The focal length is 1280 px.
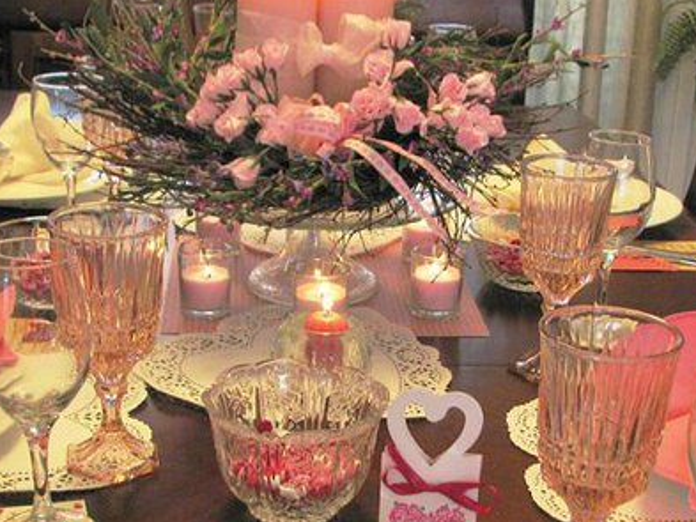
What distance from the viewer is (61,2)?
308 centimetres

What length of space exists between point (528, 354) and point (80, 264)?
0.49 meters

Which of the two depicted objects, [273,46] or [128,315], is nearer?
[128,315]

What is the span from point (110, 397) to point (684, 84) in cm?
295

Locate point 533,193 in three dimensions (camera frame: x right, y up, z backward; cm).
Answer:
(16, 6, -113)

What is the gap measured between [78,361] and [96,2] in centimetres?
52

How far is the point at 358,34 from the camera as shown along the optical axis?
1.21 metres

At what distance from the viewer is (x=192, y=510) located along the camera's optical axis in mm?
945

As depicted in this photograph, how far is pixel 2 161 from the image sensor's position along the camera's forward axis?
1.76 meters

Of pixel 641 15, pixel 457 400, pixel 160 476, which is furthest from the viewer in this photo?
pixel 641 15

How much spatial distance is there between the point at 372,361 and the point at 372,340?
7 cm

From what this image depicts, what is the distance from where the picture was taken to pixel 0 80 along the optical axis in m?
3.12

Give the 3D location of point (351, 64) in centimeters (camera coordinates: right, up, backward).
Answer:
(0, 18, -122)

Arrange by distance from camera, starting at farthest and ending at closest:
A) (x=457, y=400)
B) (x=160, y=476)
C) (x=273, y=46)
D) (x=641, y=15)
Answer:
(x=641, y=15) > (x=273, y=46) > (x=160, y=476) > (x=457, y=400)

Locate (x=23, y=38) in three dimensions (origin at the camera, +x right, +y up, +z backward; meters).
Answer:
(-0.76, 0.52, -3.08)

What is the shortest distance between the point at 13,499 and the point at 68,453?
0.07 meters

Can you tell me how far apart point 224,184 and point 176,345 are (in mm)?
170

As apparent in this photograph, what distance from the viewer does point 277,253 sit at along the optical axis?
1532mm

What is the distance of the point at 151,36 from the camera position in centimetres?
128

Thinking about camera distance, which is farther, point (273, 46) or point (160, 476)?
point (273, 46)

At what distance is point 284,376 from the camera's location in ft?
3.16

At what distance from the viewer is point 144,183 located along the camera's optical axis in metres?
1.22

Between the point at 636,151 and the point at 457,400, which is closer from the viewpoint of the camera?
the point at 457,400
